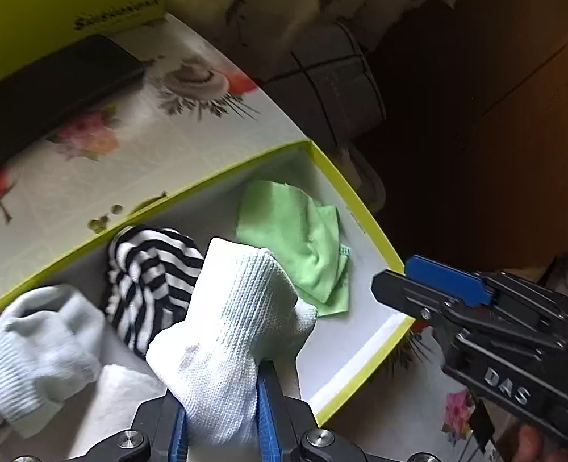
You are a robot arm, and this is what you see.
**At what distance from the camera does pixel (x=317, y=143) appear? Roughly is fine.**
The camera is 0.60 meters from pixel (x=317, y=143).

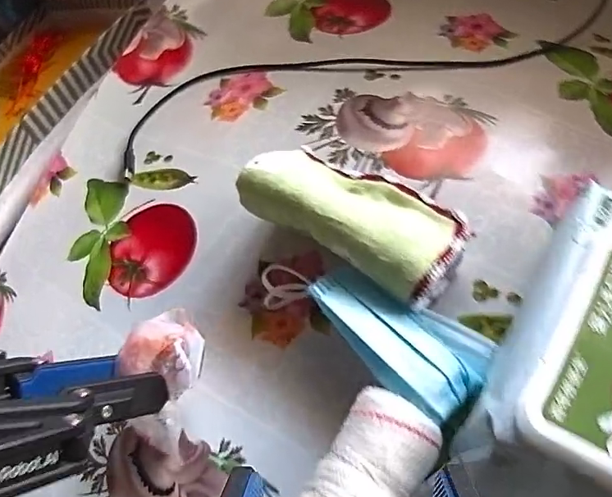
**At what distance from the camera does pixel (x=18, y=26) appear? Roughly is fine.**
The camera is 0.54 meters from pixel (x=18, y=26).

